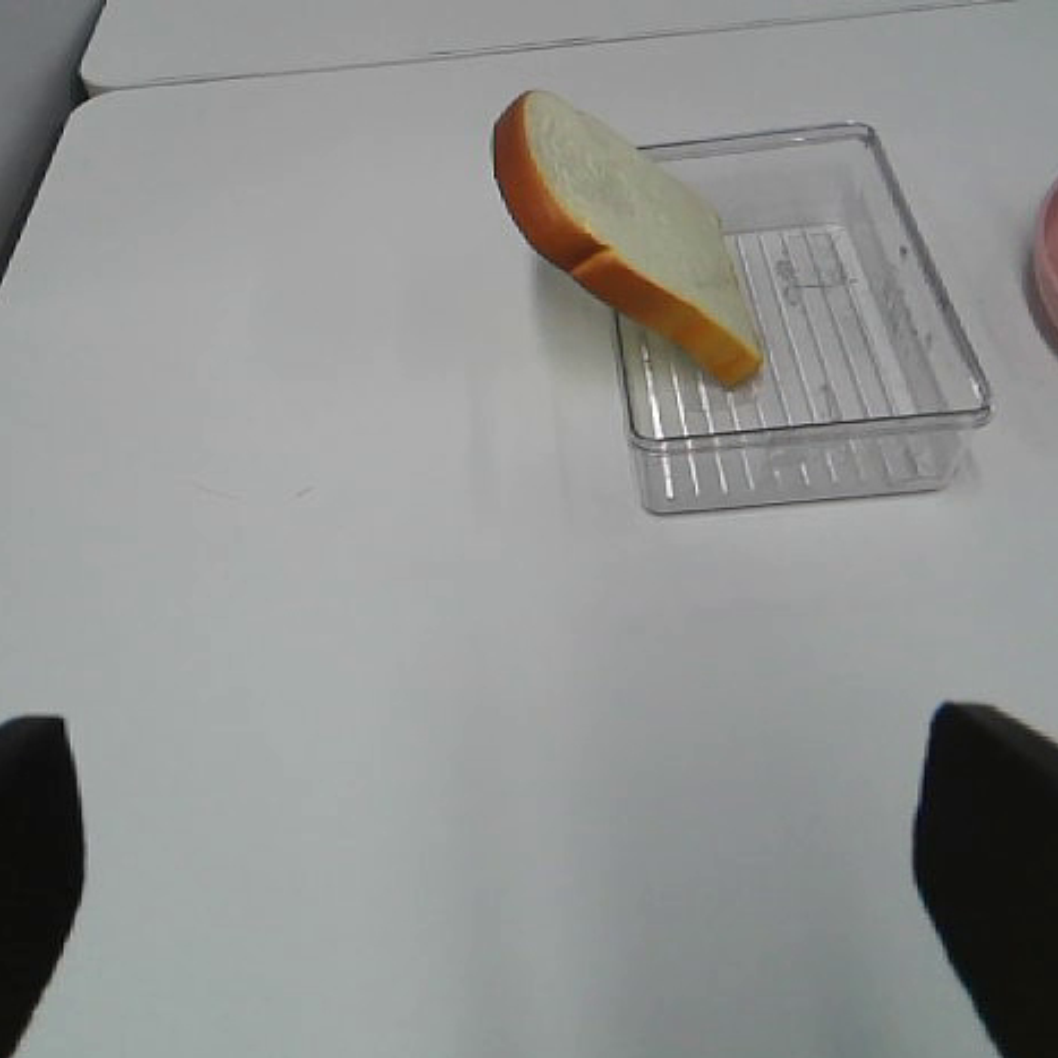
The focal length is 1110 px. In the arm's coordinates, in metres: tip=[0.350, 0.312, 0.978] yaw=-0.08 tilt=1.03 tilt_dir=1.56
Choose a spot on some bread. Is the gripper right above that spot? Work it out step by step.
Bread: at (594, 205)
Spot straight below the gripper: below the picture
Gap right in the picture: about 0.025 m
Gap up in the picture: about 0.313 m
Picture right, in the arm's axes = (cos(yaw), sin(yaw)) = (cos(-0.08), sin(-0.08)) = (0.997, -0.080)
Picture up, in the arm's axes = (-sin(yaw), cos(yaw)) = (0.080, 0.997)
Move = gap right * picture right + gap up * picture up = 0.025 * (0.997, -0.080) + 0.313 * (0.080, 0.997) = (0.050, 0.310) m
Target = tip + move = (0.350, 0.312) + (0.050, 0.310) = (0.400, 0.622) m
Distance to move = sqrt(0.050^2 + 0.310^2) = 0.314 m
Lined up (within 0.02 m)? 0.314 >= 0.02, so no
